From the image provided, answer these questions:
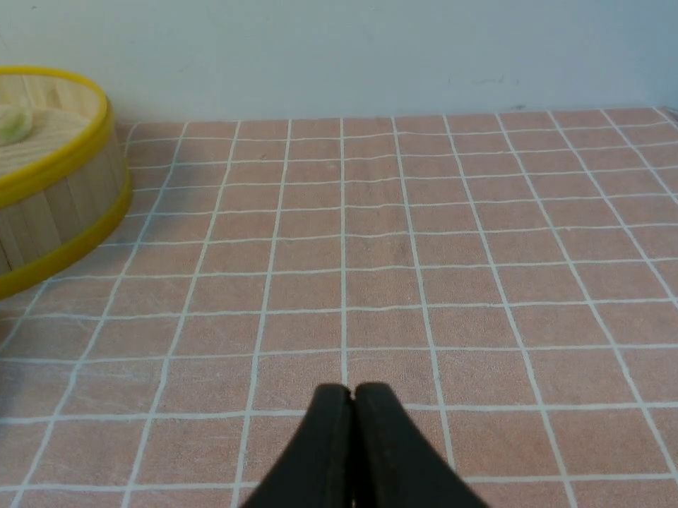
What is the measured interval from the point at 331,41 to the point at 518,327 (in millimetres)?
337

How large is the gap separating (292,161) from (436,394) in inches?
11.32

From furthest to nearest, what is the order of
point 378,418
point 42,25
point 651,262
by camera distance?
point 42,25 > point 651,262 > point 378,418

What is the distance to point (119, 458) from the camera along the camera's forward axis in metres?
0.30

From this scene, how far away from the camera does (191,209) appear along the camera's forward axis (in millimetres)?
490

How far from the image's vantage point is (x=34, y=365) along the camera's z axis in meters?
0.35

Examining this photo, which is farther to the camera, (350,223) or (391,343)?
(350,223)

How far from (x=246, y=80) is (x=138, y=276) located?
25.8cm

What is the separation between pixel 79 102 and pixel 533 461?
0.45 m

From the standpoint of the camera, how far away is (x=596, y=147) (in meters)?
0.55

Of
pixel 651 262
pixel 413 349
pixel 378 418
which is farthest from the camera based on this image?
pixel 651 262

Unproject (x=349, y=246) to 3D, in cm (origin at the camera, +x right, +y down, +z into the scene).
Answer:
(0.7, -0.5, 44.0)

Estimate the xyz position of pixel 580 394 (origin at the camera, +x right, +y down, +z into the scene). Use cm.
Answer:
(12.1, 7.1, 32.2)

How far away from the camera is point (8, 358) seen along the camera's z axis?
359 mm

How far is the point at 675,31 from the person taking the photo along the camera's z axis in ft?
1.92

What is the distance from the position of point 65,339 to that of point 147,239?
108 millimetres

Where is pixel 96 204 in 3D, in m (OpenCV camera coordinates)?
(-0.169, -0.035, 0.447)

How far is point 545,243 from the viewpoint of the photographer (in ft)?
1.43

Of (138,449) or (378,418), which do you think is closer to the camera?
(378,418)

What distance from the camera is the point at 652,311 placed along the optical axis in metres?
0.37

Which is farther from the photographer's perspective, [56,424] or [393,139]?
[393,139]

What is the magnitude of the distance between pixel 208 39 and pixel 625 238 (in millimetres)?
387

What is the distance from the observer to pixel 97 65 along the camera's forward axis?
591mm
